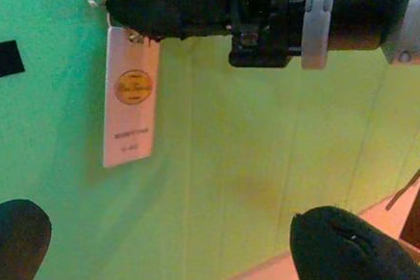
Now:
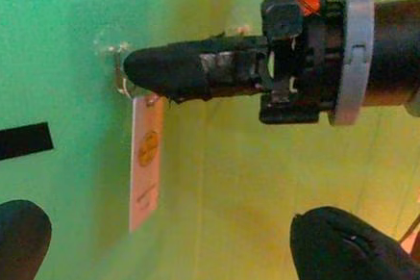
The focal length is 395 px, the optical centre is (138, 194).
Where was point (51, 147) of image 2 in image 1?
[22, 70]
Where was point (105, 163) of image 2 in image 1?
[84, 89]
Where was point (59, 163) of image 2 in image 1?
[32, 88]
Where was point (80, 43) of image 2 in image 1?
out of view
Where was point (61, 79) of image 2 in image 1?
out of view
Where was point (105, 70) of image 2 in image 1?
out of view
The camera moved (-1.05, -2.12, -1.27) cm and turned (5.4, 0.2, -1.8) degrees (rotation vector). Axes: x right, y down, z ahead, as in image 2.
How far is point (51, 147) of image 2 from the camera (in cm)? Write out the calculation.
Match in image 1: (22, 70)
Lens distortion: small
With the camera's turn undone = (22, 70) rotated by (-5.4, -0.2, 1.8) degrees = (27, 106)
Parallax in y = 106 − 147 = -41 px
Pixels from centre = 106 − 194 = -88 px
Depth = (focal length × move down − pixels from centre × move ahead) ÷ parallax = (395 × (-2.12) − (-88) × (-1.27)) ÷ (-41) = (-837.4 − 111.76) ÷ (-41) = -949.16 ÷ (-41) = 23.2 cm
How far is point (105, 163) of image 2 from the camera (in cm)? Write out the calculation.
Match in image 1: (84, 89)
Lens distortion: small
With the camera's turn undone = (84, 89) rotated by (-5.4, -0.2, 1.8) degrees = (86, 126)
Parallax in y = 126 − 163 = -37 px
Pixels from centre = 126 − 194 = -68 px
Depth = (focal length × move down − pixels from centre × move ahead) ÷ parallax = (395 × (-2.12) − (-68) × (-1.27)) ÷ (-37) = (-837.4 − 86.36) ÷ (-37) = -923.76 ÷ (-37) = 25.0 cm
